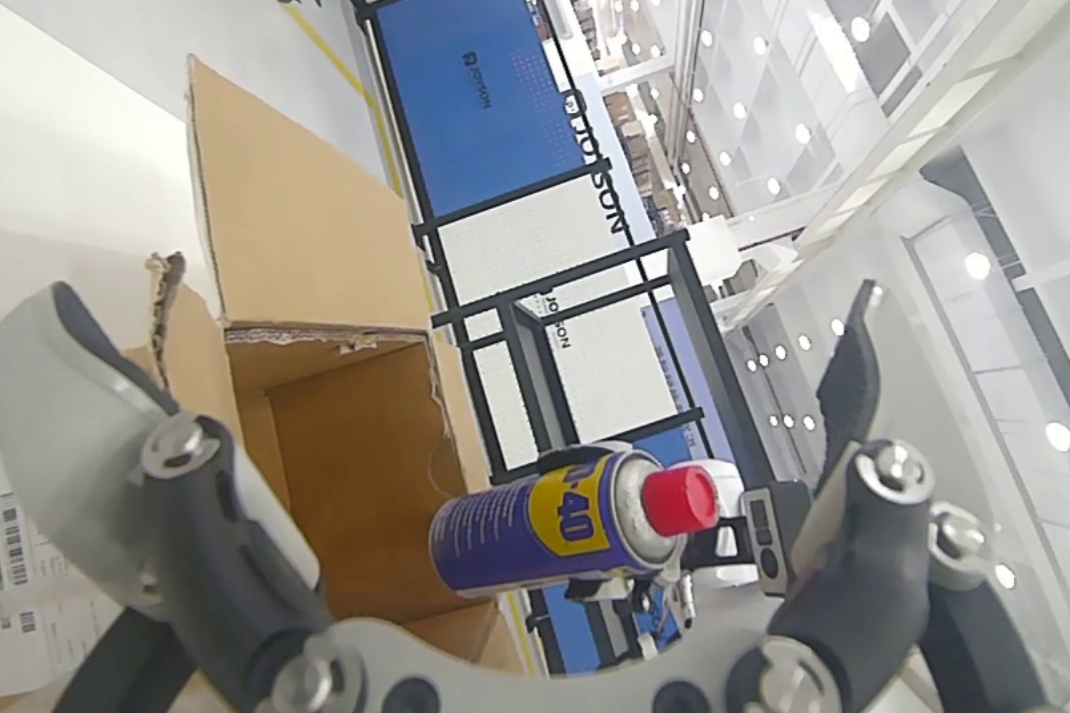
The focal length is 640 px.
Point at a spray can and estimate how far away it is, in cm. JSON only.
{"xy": [608, 511], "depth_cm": 33.0}
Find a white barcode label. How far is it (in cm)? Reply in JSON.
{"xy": [5, 647], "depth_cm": 23.2}
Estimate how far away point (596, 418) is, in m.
3.234
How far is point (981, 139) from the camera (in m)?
4.917
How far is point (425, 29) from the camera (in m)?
3.865
